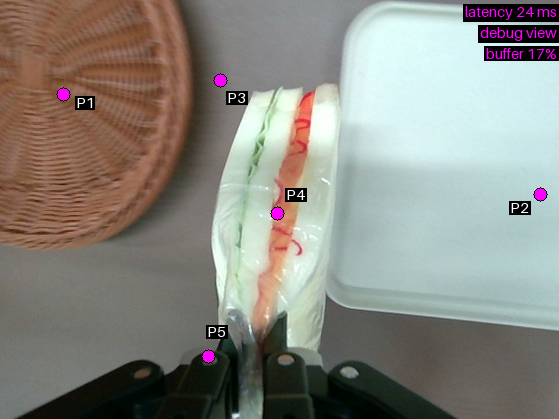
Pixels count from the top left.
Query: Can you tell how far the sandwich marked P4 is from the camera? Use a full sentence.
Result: The estimated depth of the sandwich marked P4 from the camera is 0.156 metres.
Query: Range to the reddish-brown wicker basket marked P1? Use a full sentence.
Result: In this image, the depth of the reddish-brown wicker basket marked P1 is roughly 0.329 metres.
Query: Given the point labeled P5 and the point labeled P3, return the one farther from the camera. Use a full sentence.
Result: Of the point labeled P5 and the point labeled P3, the one with the larger depth is the point labeled P3.
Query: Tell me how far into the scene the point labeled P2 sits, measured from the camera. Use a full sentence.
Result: Relative to the camera, the point labeled P2 sits at a depth of 0.322 metres.
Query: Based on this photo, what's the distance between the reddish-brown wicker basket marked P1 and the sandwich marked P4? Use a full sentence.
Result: The sandwich marked P4 lies at a distance from the reddish-brown wicker basket marked P1 of about 0.272 metres.
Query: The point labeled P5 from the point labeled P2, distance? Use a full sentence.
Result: The point labeled P5 and the point labeled P2 sit about 0.324 metres from each other.
